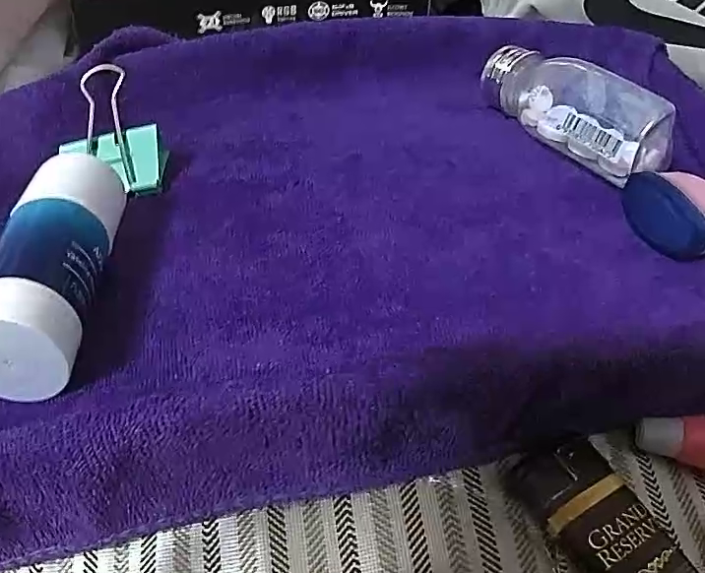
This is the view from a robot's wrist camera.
Under 4 in from the camera, the surface at [300, 511]?
=> No.
The surface at [315, 169] or the surface at [584, 387], farther from camera? Tell me briefly.
=> Farther: the surface at [315, 169]
How far does the camera sit from the surface at [654, 270]? Answer in a sentence.
=> Its depth is about 7.3 in.
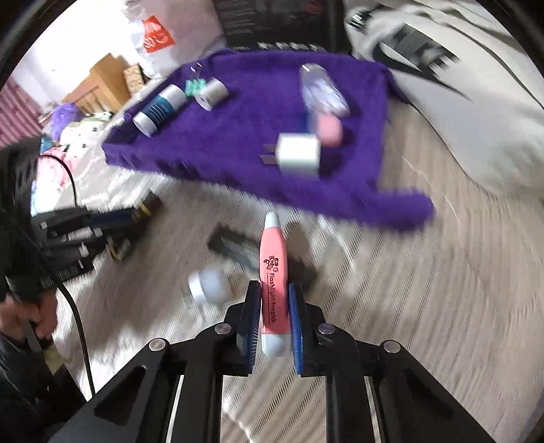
Under 10 in from the camera, the surface at [404, 187]?
=> Yes.
The surface at [399, 207] or the surface at [223, 298], farther from camera? Tell me briefly.
=> Farther: the surface at [223, 298]
How far does the camera sit from the surface at [197, 312]? Answer in a sentence.
=> Its depth is about 5.5 in.
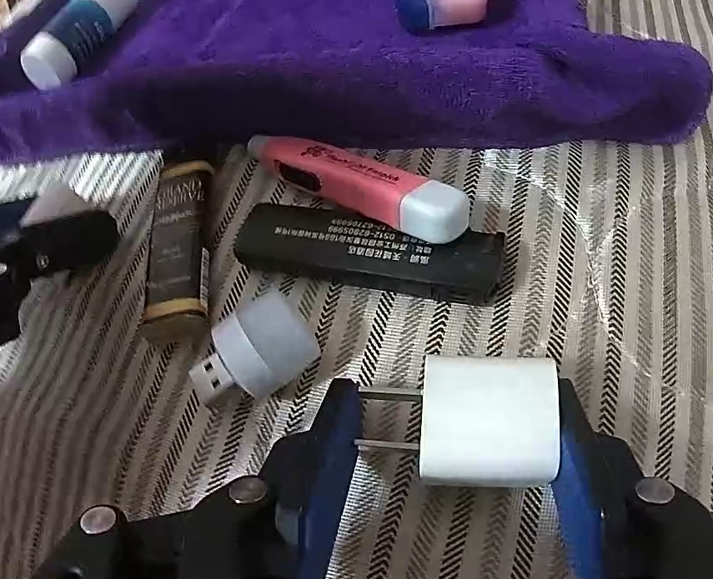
Under 4 in from the camera, the surface at [394, 37]?
=> No.
The surface at [239, 127] or the surface at [614, 164], farther from camera? Tell me briefly.
=> Farther: the surface at [239, 127]
How far does the camera sit from the surface at [394, 563]? Answer in a sentence.
=> Its depth is about 4.3 in.
